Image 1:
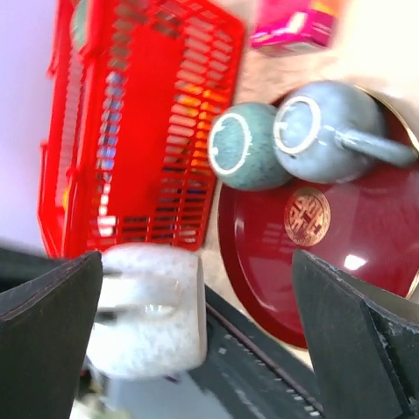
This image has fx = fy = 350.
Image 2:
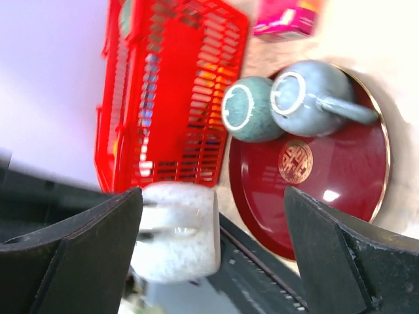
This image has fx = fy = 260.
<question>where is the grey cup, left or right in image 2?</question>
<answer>right</answer>
